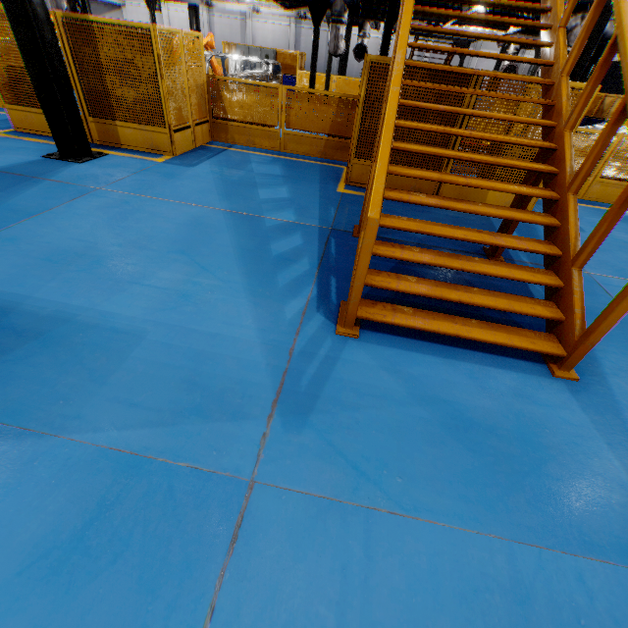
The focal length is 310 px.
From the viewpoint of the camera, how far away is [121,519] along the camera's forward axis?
1755 millimetres

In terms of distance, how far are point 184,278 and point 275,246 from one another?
52.9 inches

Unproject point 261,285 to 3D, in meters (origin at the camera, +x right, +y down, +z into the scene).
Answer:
(-0.61, -0.34, 3.65)

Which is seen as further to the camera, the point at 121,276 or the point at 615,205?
the point at 121,276

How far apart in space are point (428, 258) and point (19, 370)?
3732 millimetres

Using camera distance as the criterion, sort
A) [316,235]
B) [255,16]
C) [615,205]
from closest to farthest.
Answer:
[615,205], [316,235], [255,16]

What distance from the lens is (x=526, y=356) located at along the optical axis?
10.4 feet

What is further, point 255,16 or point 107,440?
point 255,16

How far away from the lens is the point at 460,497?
2.04 meters

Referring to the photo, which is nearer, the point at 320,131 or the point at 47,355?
the point at 47,355

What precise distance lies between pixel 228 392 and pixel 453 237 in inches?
109

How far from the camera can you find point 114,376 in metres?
2.48

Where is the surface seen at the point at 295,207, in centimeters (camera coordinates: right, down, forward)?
(-32, -190, 562)

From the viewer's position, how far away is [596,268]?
498cm

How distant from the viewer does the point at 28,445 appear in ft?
6.57

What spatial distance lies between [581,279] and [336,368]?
257 centimetres

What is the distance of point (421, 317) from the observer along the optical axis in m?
3.16

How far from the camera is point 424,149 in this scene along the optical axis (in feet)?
12.2

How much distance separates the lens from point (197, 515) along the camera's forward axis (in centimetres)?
181

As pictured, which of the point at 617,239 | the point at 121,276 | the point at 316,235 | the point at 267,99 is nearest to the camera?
the point at 121,276

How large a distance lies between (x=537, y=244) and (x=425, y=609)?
3417 millimetres

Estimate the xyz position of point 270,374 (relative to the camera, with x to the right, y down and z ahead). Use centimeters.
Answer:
(-37, 51, 265)

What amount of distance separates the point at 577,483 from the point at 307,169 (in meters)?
7.43
